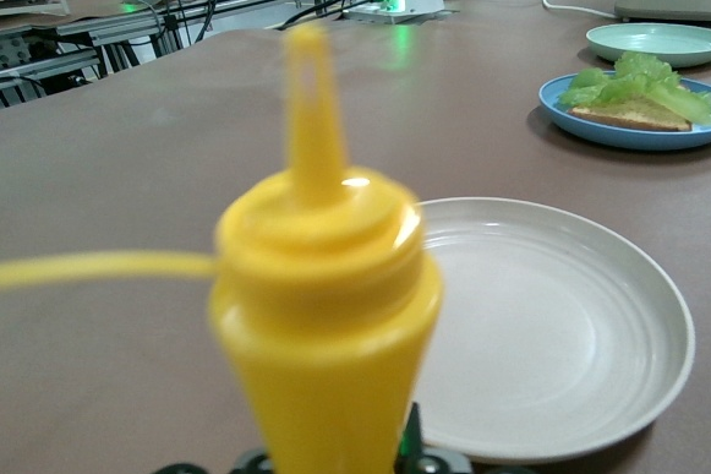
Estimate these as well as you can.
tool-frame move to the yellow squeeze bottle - 0.1cm to the left / 6.2cm up / 8.2cm back
